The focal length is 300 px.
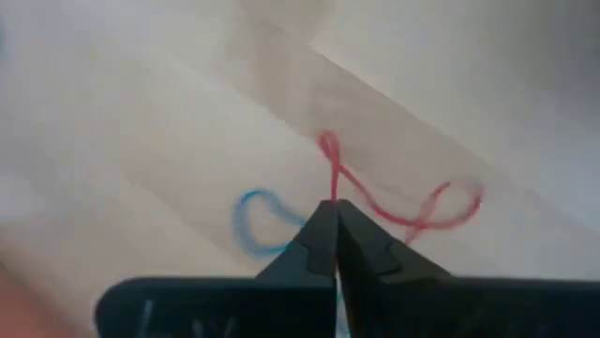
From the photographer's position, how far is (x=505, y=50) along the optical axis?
0.17m

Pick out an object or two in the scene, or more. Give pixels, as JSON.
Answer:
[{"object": "red band", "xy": [395, 218]}]

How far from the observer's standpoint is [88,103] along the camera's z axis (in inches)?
8.04

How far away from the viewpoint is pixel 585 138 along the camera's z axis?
168 millimetres

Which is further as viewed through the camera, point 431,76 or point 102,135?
point 102,135

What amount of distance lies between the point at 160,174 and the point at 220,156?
0.141ft

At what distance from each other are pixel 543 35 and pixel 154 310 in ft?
0.73

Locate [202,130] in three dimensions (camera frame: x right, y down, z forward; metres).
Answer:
(-0.061, -0.024, 0.195)

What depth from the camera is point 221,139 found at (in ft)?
0.64

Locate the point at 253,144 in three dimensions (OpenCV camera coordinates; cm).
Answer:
(-2.8, -1.5, 19.1)

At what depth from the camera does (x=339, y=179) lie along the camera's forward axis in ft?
0.61

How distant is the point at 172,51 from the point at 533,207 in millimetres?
239

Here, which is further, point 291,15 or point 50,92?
point 50,92

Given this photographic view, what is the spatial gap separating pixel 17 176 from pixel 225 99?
161 mm

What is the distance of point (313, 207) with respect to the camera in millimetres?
188

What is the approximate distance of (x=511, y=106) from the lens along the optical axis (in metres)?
0.17

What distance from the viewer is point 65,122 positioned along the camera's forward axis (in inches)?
8.13
